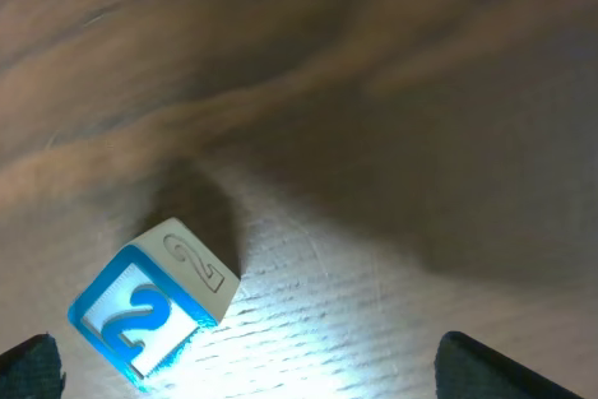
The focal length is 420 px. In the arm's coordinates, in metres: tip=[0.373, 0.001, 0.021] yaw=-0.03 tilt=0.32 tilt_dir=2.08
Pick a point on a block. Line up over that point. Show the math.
Block: pixel (160, 295)
Where the gripper would land: (260, 312)
Offset right in the picture ≈ -0.019 m
Offset up in the picture ≈ 0.015 m
Picture right, in the arm's axes = (cos(yaw), sin(yaw)) = (cos(-0.03), sin(-0.03)) = (1.000, -0.030)
Picture up, in the arm's axes = (-sin(yaw), cos(yaw)) = (0.030, 1.000)
Move = offset right × picture right + offset up × picture up = -0.019 × (1.000, -0.030) + 0.015 × (0.030, 1.000) = (-0.019, 0.016) m
Goal = tip + move = (0.373, 0.001) + (-0.019, 0.016) = (0.354, 0.017) m
Length of the move = √((-0.019)² + 0.016²) = 0.025 m
Lined up to begin with (within 0.02 m)? 0.025 ≥ 0.02, so no
